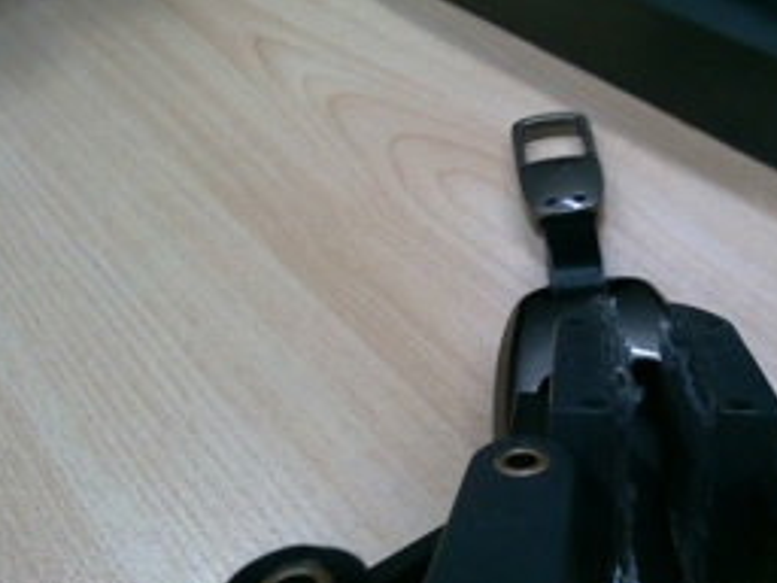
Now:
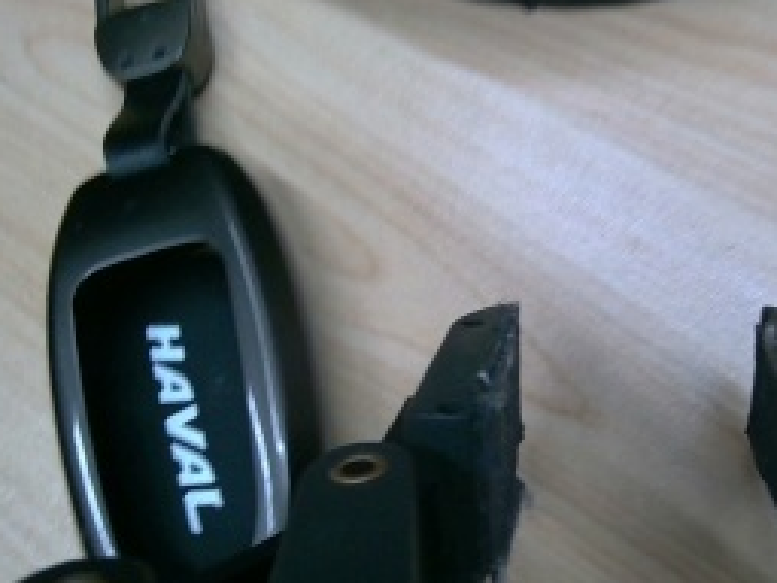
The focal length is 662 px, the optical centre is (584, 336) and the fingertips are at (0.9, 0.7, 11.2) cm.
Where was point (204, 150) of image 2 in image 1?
[632, 281]
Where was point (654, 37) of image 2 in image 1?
out of view
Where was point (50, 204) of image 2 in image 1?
[454, 309]
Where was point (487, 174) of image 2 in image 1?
out of view
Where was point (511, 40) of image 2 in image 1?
out of view
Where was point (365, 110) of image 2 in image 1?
[744, 272]
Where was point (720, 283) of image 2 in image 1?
out of view
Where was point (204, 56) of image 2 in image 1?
[602, 206]
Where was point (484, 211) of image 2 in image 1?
out of view
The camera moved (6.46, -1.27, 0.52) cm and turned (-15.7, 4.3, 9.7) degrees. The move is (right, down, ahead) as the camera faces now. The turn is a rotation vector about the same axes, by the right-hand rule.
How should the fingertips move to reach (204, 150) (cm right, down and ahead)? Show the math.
Match in image 1: (632, 281)
Lens distortion: small
With the camera's turn undone = (632, 281) rotated by (15.7, -4.3, -9.7) degrees = (557, 87)
Parallax in x = 557 - 204 = 353 px
Pixels from centre = 557 - 584 = -27 px
Depth = (focal length * move right - pixels from centre * move ahead) / parallax = (662 * 6.46 - (-27) * 0.52) / 353 = (4276.52 - (-14.04)) / 353 = 4290.56 / 353 = 12.2 cm
Right of the camera = (x - centre x) * depth / focal length = (204 - 584) * 12.2 / 662 = -7.0 cm
Down from the camera = (y - centre y) * depth / focal length = (150 - 336) * 12.2 / 662 = -3.4 cm
From the fingertips = (right, down, depth) - fingertips = (-7.0, -3.4, 12.2) - (0.9, 0.7, 11.2) = (-7.9, -4.1, 1.0) cm
Would the fingertips close on that exact spot? no
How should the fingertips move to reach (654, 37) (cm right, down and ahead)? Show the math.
Match in image 1: out of view, so can't triangulate
Estimated depth: about 13.9 cm
Right of the camera = (x - centre x) * depth / focal length = (654 - 584) * 13.9 / 662 = 1.5 cm
Down from the camera = (y - centre y) * depth / focal length = (37 - 336) * 13.9 / 662 = -6.3 cm
From the fingertips = (right, down, depth) - fingertips = (1.5, -6.3, 13.9) - (0.9, 0.7, 11.2) = (0.6, -7.0, 2.7) cm
Would the fingertips close on that exact spot? no
